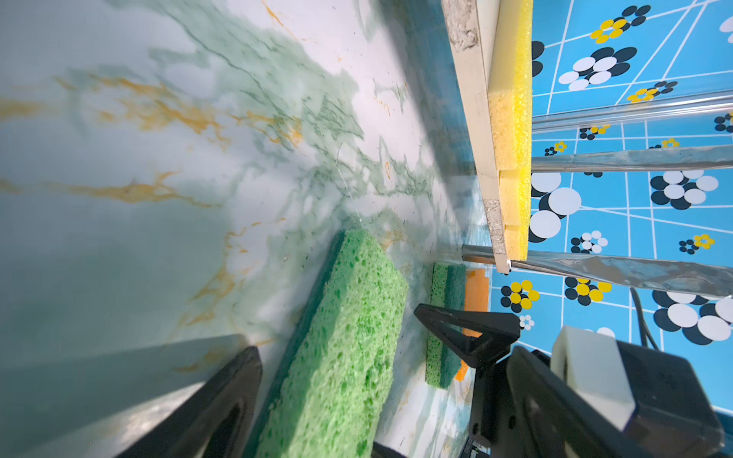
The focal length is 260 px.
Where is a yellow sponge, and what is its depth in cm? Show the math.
Location: (510, 77)
Edge pixels: (491, 129), (531, 130)
Size in pixels = √((531 − 491)² + (130 − 129)²) = 40 px
Actual size ≈ 2.5 cm
Depth = focal length × actual size ÷ size in pixels = 260 × 2.5 ÷ 40 = 16.2 cm
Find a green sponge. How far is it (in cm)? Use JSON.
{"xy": [324, 411], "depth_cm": 10.3}
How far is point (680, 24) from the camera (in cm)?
49.2
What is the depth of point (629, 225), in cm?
67.1
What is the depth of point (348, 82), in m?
0.144
